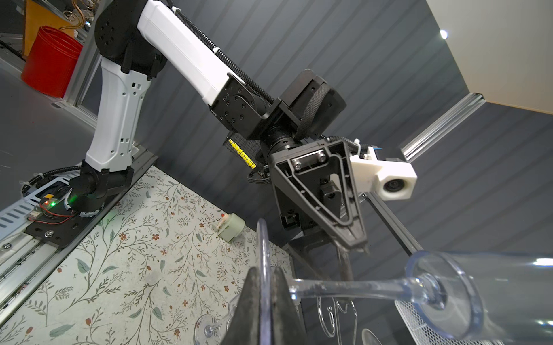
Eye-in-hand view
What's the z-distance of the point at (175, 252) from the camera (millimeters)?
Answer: 543 millimeters
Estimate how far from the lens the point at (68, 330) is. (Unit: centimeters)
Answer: 32.2 centimeters
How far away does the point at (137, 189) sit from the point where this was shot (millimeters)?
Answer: 591 millimeters
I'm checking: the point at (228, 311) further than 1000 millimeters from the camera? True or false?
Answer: False
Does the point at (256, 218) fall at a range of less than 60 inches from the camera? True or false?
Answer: True
